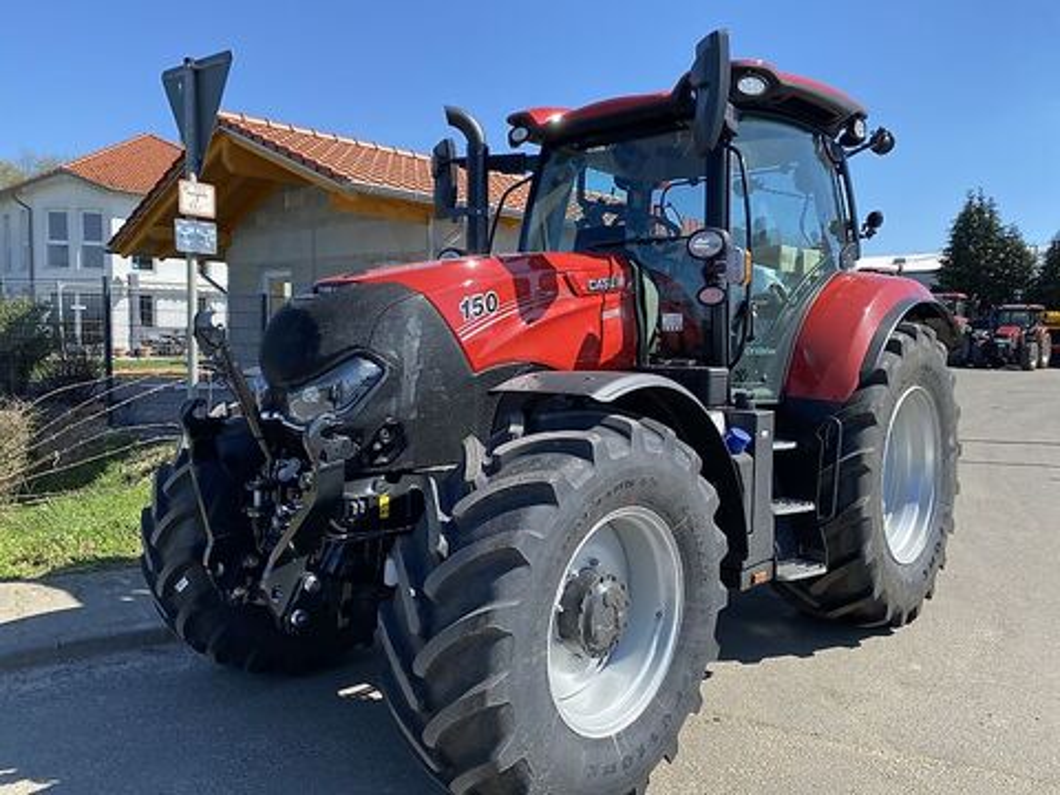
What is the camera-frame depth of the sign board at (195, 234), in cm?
656.2
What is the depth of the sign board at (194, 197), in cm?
651.6
